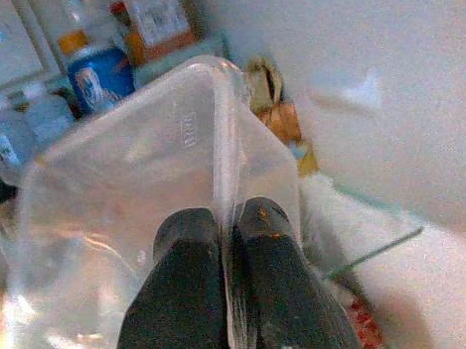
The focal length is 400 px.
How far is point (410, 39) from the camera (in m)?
0.183
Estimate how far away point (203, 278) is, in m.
0.067
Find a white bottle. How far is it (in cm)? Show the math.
Pixel: (48, 114)
Edge pixels: (26, 121), (64, 100)
Size in pixels = sqrt((64 - 26)^2 + (121 - 100)^2) = 43 px
True size ≈ 4.4 cm
Depth = focal length * true size / size in pixels = 400 * 4.4 / 43 = 40.9 cm
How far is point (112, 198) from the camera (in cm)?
17.3
